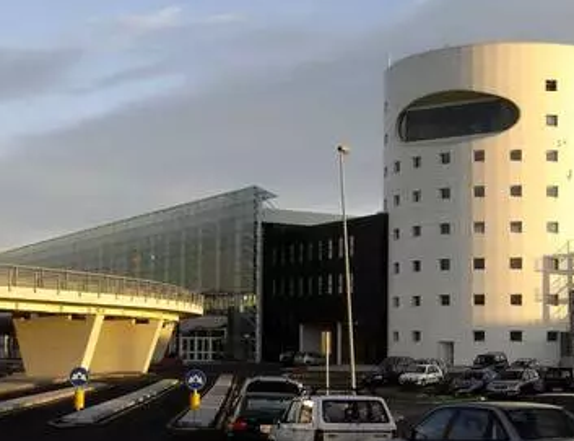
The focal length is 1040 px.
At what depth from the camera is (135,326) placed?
68.1m

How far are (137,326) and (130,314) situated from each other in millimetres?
6381

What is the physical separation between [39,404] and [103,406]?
3.74 m

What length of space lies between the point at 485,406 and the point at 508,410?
1.22 ft

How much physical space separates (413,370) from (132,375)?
19.3 metres

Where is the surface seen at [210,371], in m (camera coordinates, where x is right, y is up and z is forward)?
(-5.57, -11.04, 75.93)

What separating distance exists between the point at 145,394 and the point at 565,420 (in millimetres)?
33878

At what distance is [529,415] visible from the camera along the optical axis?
1286cm

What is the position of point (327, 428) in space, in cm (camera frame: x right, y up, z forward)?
(67, -346, 1715)

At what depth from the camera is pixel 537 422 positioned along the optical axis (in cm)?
1273

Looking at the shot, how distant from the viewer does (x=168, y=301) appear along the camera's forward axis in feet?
217

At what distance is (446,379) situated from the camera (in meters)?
56.4

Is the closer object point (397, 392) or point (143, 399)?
point (143, 399)

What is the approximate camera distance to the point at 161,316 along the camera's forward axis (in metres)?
66.5

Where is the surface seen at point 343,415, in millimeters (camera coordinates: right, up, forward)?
(965, -3321, 17563)

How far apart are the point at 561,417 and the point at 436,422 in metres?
1.77

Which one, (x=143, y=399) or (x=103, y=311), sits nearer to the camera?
(x=143, y=399)

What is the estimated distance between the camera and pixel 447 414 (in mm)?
13867

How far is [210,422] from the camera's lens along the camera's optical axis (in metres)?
31.0

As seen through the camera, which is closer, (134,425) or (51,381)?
(134,425)

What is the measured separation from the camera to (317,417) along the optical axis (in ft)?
57.0

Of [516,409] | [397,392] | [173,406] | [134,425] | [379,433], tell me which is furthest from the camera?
[397,392]

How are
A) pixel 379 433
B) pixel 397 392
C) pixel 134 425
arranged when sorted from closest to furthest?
pixel 379 433, pixel 134 425, pixel 397 392
